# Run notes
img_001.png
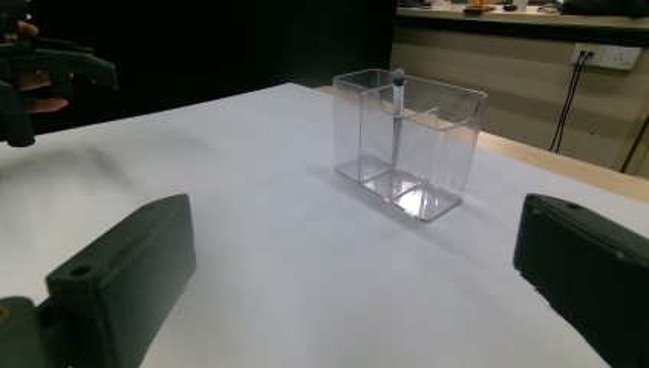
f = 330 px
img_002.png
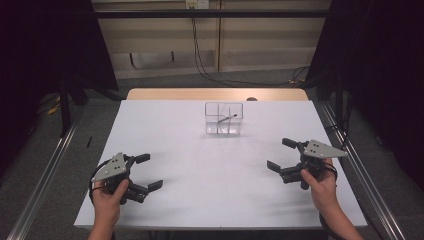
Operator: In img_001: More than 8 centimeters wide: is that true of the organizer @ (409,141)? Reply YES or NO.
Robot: YES
